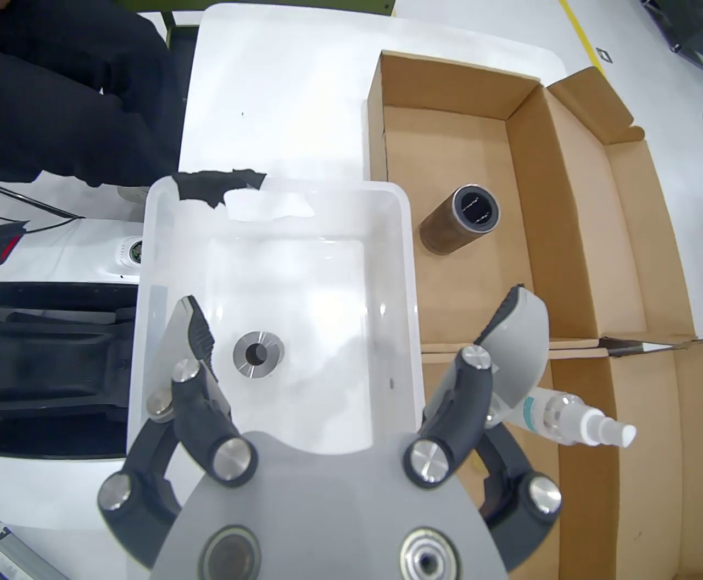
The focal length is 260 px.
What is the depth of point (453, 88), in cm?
31.6
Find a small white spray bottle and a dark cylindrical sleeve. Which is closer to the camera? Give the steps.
Small white spray bottle: pixel (572, 421), depth ≈ 17.8 cm
Dark cylindrical sleeve: pixel (461, 218), depth ≈ 24.1 cm
Comparison: 17.8 < 24.1
Closer to the camera: small white spray bottle
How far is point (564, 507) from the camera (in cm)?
26.3
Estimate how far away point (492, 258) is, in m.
0.32
